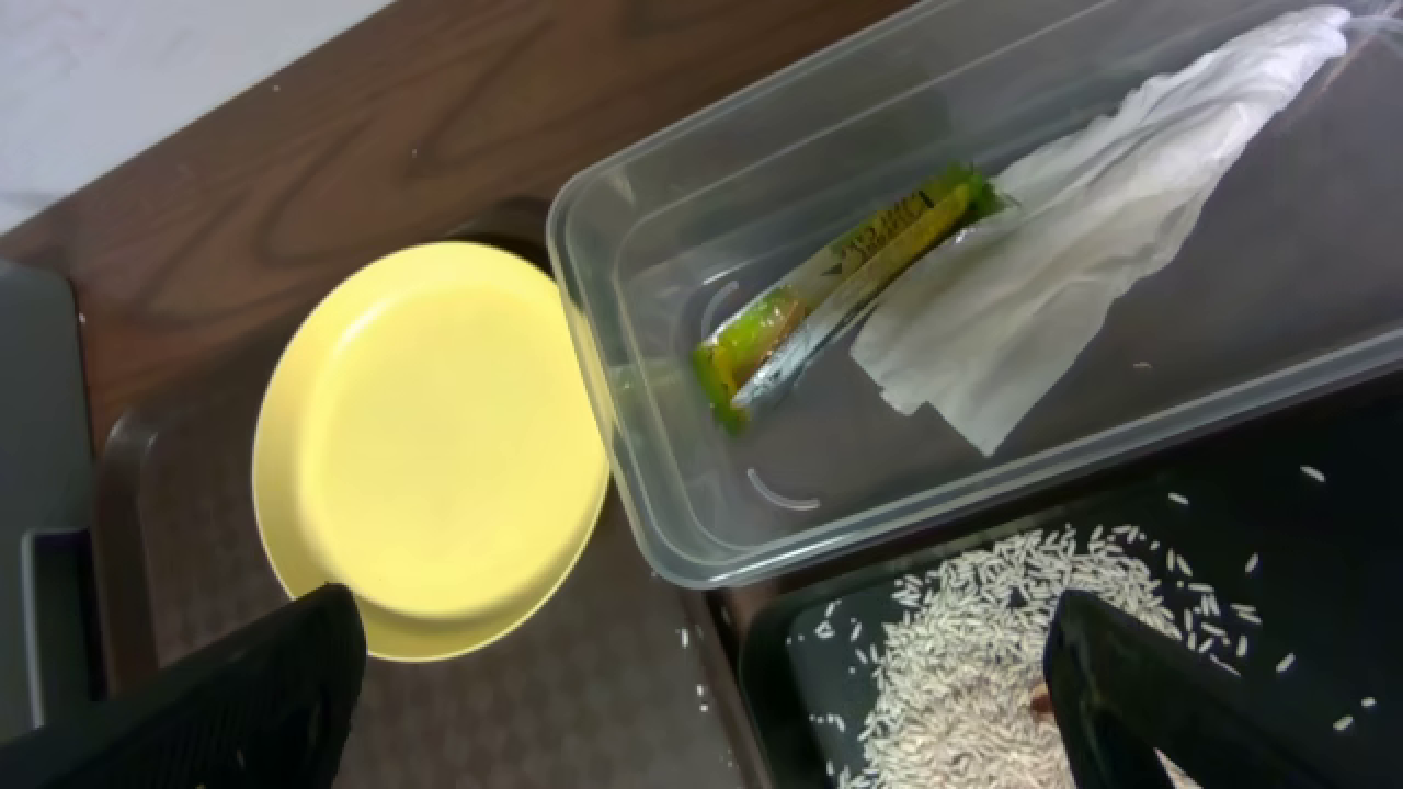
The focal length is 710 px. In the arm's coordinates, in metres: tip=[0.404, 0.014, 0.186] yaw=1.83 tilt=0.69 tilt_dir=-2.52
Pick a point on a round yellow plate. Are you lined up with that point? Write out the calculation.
Round yellow plate: pixel (430, 467)
Going straight down, the gripper lands at: (838, 583)
Offset right in the picture ~ -0.185 m
Offset up in the picture ~ 0.048 m
Picture right, in the arm's axes = (cos(yaw), sin(yaw)) = (cos(1.83), sin(1.83)) = (-0.256, 0.967)
Picture up, in the arm's axes = (-sin(yaw), cos(yaw)) = (-0.967, -0.256)
Move = offset right * picture right + offset up * picture up = -0.185 * (-0.256, 0.967) + 0.048 * (-0.967, -0.256) = (0.001, -0.191) m
Target = tip + move = (0.404, 0.014) + (0.001, -0.191) = (0.405, -0.177) m
Length of the move = sqrt(0.001**2 + (-0.191)**2) = 0.191 m
Lined up (within 0.02 m)? 0.191 >= 0.02, so no
